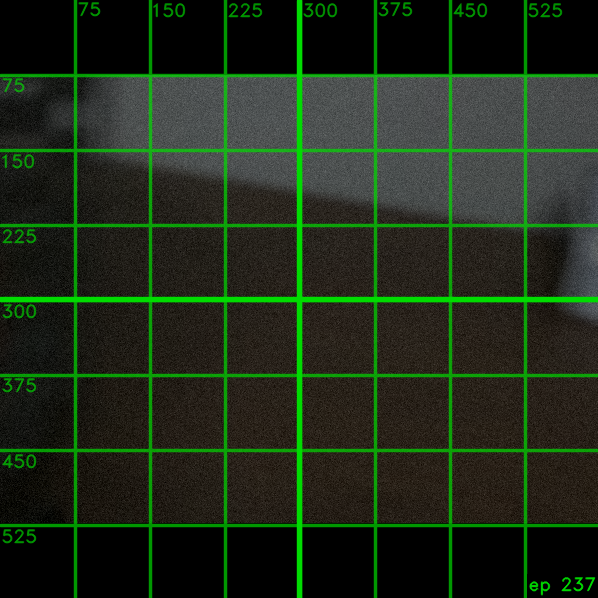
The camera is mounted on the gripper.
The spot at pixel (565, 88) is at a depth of 54.8 centimetres.
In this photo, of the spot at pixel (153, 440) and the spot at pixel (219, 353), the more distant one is the spot at pixel (219, 353).
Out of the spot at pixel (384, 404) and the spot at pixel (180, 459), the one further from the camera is the spot at pixel (384, 404).
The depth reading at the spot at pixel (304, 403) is 37.0 centimetres.
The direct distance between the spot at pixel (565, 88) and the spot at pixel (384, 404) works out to 34.3 centimetres.
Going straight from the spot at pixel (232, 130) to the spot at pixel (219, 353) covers 25.9 centimetres.
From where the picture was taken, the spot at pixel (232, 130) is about 58.9 centimetres away.
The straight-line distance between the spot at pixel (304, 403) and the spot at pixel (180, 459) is 7.6 centimetres.
